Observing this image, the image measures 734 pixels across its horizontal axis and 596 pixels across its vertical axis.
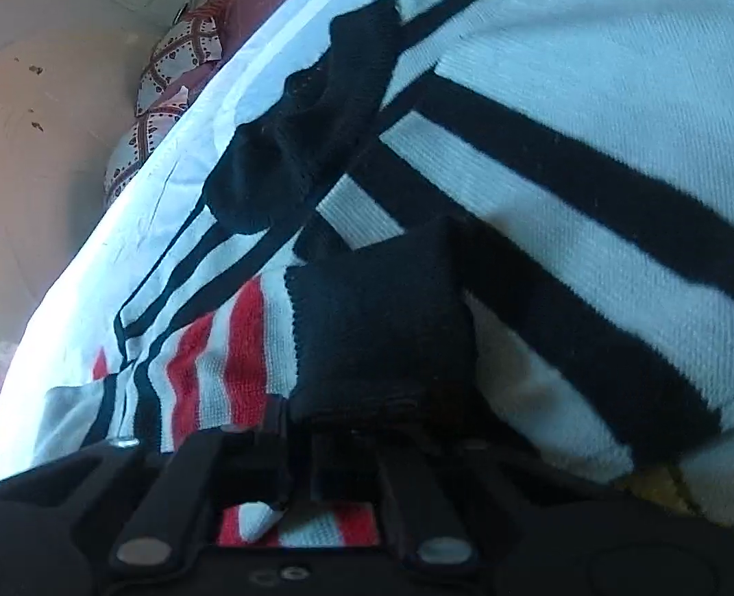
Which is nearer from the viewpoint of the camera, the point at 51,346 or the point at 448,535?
the point at 448,535

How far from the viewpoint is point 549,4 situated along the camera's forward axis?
0.539ft

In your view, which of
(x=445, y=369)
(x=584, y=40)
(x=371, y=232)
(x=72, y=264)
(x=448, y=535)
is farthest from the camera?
(x=72, y=264)

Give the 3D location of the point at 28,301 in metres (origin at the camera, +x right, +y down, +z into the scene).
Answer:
(-0.799, 0.010, 1.025)

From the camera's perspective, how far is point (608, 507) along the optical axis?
6.7 centimetres

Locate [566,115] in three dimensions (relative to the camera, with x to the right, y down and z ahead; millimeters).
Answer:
(64, -56, 146)

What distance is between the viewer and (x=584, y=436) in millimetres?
110

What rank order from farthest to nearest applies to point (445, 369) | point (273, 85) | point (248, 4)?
point (248, 4) → point (273, 85) → point (445, 369)

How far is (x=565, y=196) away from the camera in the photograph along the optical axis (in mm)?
140

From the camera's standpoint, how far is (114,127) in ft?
5.01

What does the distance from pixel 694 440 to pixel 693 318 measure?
0.03 meters

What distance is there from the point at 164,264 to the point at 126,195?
0.22 meters

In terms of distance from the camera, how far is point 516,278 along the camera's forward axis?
141 millimetres

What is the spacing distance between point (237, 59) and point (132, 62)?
5.924 ft

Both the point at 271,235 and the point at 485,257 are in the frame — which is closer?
the point at 485,257

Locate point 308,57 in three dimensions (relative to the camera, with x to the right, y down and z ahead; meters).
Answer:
(-0.033, -0.148, 0.290)

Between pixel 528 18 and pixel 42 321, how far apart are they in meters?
0.65

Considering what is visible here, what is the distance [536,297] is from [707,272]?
1.91 inches

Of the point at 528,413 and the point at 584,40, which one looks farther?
the point at 584,40

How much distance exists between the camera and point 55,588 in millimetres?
44

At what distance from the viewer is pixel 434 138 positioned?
0.608 feet

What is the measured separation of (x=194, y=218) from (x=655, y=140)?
0.895 ft

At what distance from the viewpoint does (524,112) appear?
0.16 m
